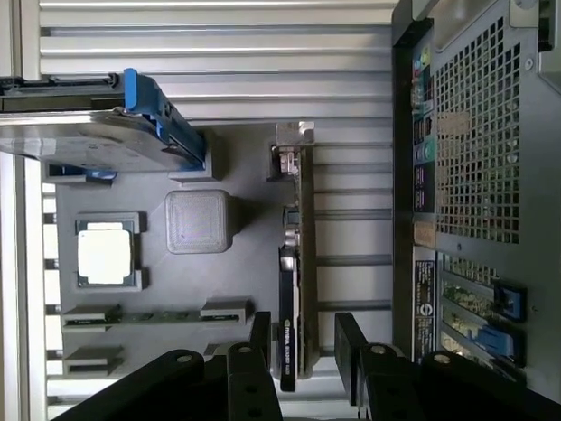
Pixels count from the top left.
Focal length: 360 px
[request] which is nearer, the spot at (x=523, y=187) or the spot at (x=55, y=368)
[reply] The spot at (x=523, y=187).
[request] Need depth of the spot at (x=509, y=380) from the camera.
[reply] 0.096 m.
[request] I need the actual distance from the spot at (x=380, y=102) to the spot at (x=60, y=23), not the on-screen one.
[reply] 0.282 m.
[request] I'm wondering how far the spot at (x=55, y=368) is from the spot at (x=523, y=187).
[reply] 0.369 m.
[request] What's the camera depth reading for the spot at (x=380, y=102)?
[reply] 0.305 m.
